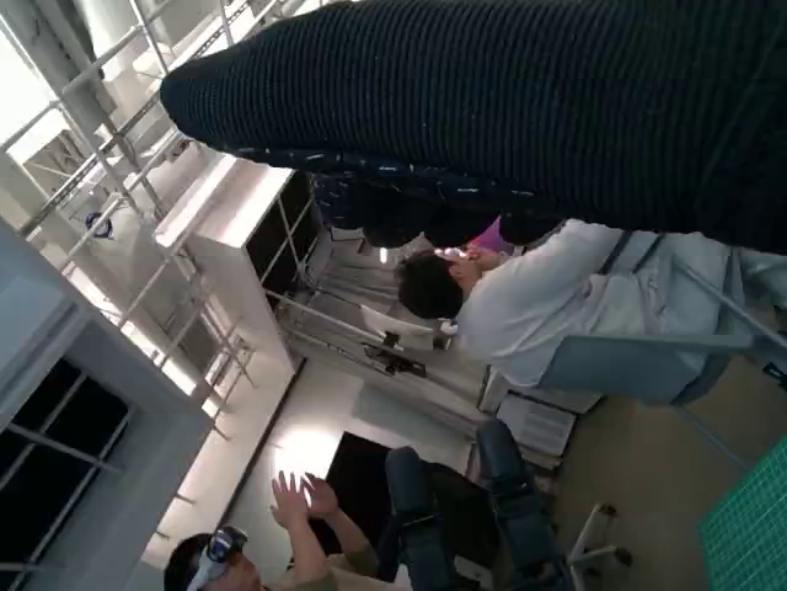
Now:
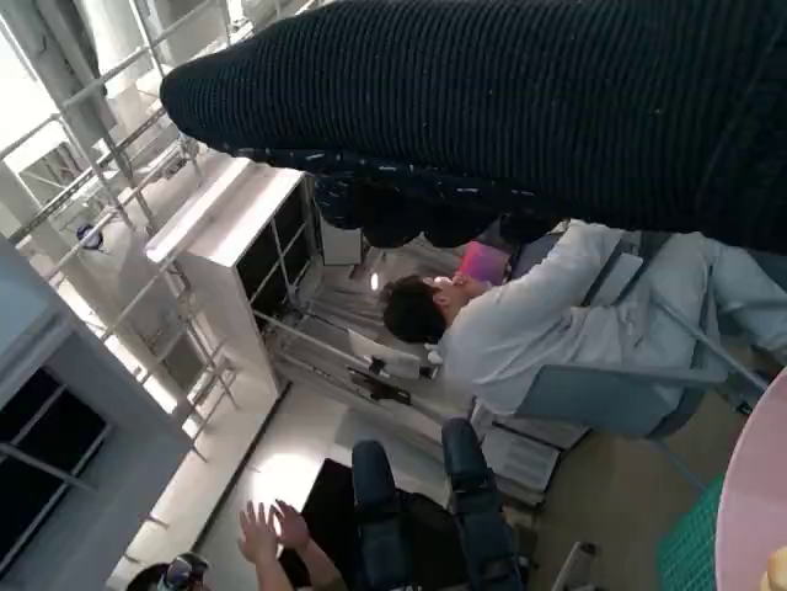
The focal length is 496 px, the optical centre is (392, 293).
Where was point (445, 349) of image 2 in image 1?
[463, 322]
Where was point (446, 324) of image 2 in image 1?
[464, 296]
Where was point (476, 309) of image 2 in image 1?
[494, 280]
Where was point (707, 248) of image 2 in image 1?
hidden
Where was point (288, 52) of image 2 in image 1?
on the gripper
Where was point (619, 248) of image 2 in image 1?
hidden
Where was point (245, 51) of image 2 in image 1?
on the gripper
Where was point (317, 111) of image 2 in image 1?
on the gripper
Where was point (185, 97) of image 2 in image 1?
on the gripper
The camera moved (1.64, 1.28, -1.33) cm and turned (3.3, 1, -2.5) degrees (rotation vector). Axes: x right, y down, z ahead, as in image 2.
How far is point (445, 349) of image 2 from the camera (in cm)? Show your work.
Match in image 1: (463, 322)
Lens distortion: small
Corrected for the turn = (463, 322) rotated by (-3.3, -1, 2.5) degrees = (453, 354)
Shift in x = 453 - 445 = 8 px, too small to triangulate
Depth by eye: about 115.3 cm
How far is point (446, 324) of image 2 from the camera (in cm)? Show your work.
Match in image 1: (464, 296)
Lens distortion: small
Corrected for the turn = (464, 296) rotated by (-3.3, -1, 2.5) degrees = (455, 328)
Shift in x = 455 - 446 = 9 px, too small to triangulate
Depth by eye: about 116.6 cm
